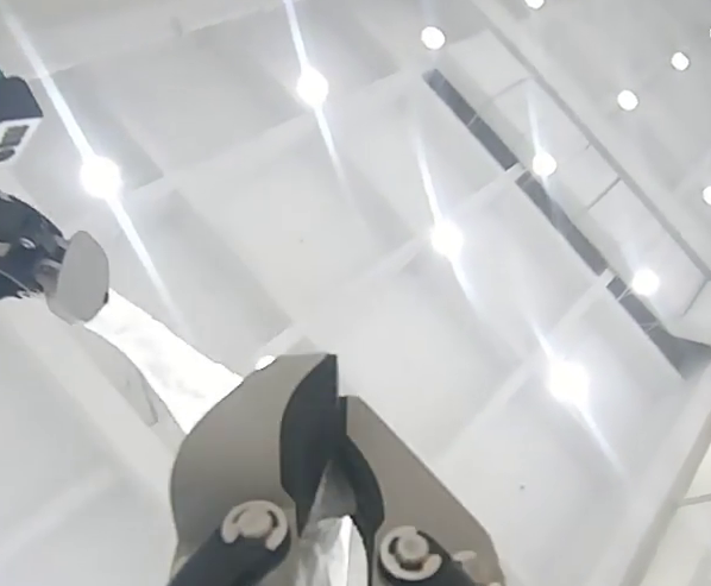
Question: Pick the farther one: the spot at pixel x=379, y=214 or the spot at pixel x=459, y=423.
Answer: spot at pixel x=379, y=214

Question: Is the spot at pixel x=1, y=481 at a shallower depth than the spot at pixel x=655, y=378? Answer yes or no.
Answer: Yes.

Question: distance camera the spot at pixel x=199, y=70
Answer in meters. Just the number.
Answer: 5.02

Question: Quick one: depth of the spot at pixel x=476, y=171, in meters? Just the number.
Answer: 5.19

